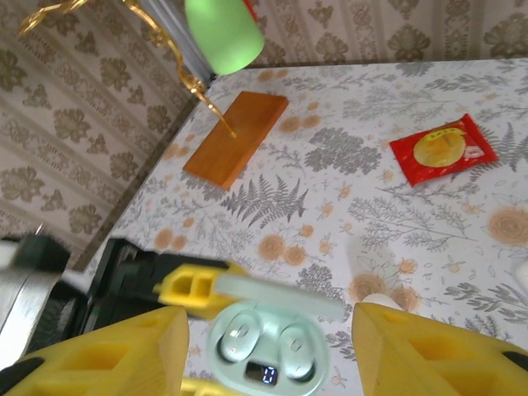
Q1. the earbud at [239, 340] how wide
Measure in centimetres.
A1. 1.5

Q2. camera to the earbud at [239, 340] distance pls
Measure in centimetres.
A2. 14.6

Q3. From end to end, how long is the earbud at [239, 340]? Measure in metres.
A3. 0.023

